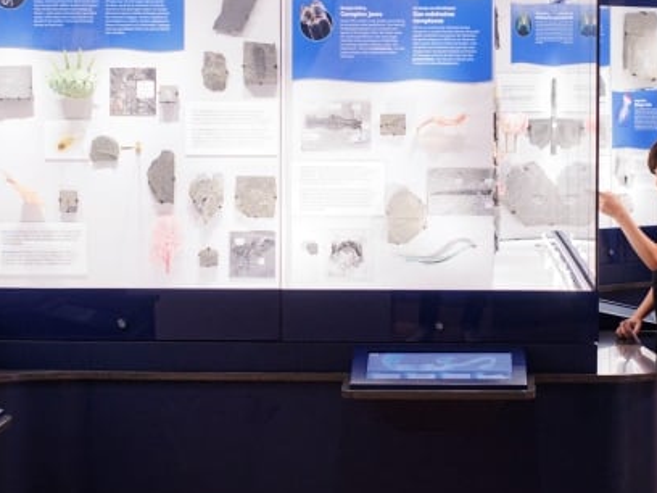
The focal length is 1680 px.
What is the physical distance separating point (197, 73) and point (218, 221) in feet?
1.46

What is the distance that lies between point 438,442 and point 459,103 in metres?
1.01

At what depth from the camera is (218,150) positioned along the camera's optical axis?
500 cm

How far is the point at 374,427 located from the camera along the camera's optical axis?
4994 millimetres

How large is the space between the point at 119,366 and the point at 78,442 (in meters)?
0.25

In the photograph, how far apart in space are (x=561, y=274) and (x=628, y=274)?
2.44m

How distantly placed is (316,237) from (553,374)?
0.81 m

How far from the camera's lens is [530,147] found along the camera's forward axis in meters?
4.92

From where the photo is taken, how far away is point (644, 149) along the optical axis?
7.43m

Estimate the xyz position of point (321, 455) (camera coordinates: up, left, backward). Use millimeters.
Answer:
(-618, 21, -5008)

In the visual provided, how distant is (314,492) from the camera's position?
197 inches

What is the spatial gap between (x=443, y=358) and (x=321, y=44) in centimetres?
100

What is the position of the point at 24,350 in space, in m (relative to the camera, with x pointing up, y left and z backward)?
(-0.31, 0.91, -5.05)

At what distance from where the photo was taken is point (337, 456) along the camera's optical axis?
5.01m

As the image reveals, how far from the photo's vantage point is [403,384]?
469 cm

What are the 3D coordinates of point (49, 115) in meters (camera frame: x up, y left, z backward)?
(0.39, 0.83, -5.01)

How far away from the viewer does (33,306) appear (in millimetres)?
5049

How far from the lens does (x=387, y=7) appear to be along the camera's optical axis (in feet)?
16.3
